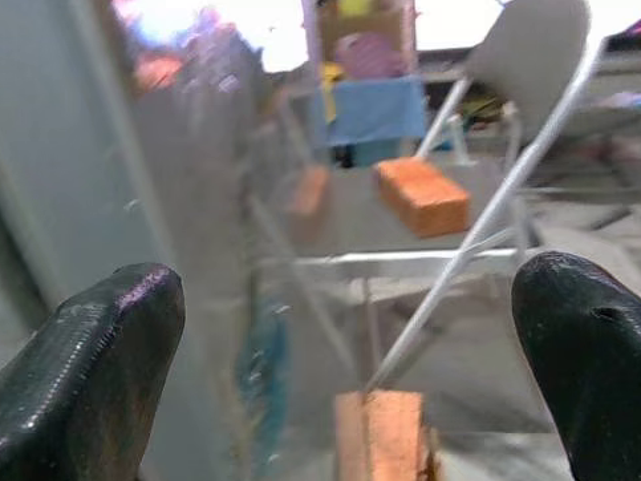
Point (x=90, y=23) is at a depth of 5 inches.
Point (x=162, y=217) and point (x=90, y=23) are 2 inches apart.
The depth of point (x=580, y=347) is 3 inches.
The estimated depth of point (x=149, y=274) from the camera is 4 inches.
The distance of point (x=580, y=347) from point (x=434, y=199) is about 31 inches.
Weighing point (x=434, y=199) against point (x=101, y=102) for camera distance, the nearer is point (x=101, y=102).
